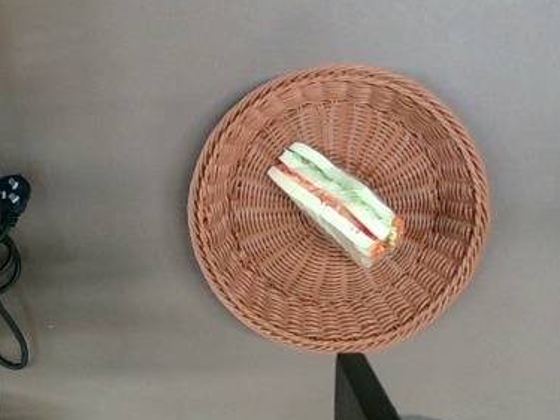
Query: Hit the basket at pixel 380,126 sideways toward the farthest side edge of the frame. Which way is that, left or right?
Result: Left
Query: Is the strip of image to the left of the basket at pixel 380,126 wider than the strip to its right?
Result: Yes
